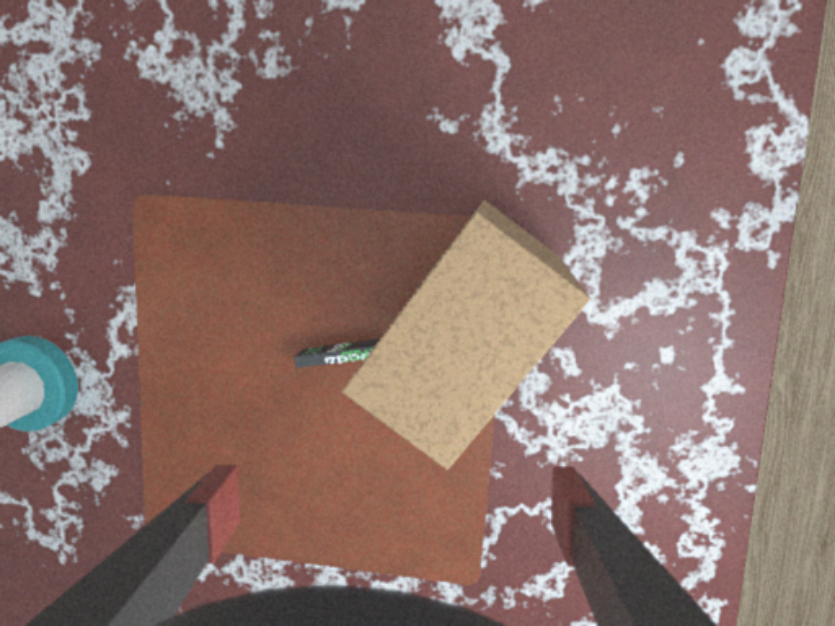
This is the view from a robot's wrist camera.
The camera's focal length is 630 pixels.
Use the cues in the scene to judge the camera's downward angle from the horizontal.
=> ~76°
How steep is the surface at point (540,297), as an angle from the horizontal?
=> ~0°
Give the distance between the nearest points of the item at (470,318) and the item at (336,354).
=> ~9 millimeters
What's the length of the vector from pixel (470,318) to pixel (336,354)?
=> ~212 millimeters
